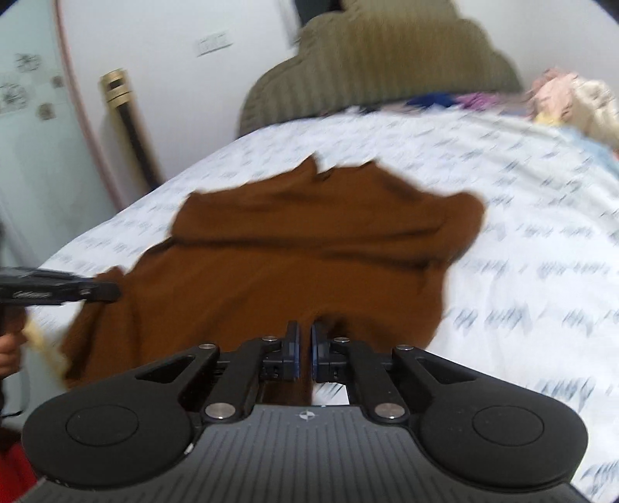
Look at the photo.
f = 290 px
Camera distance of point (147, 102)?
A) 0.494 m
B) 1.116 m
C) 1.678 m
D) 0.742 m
B

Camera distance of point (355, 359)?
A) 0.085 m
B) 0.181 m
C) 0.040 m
A

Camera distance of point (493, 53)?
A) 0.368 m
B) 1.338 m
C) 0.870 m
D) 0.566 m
B

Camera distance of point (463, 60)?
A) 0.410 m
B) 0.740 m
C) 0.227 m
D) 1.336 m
D

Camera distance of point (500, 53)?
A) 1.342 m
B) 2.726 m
A

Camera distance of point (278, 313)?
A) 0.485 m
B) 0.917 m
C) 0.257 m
C

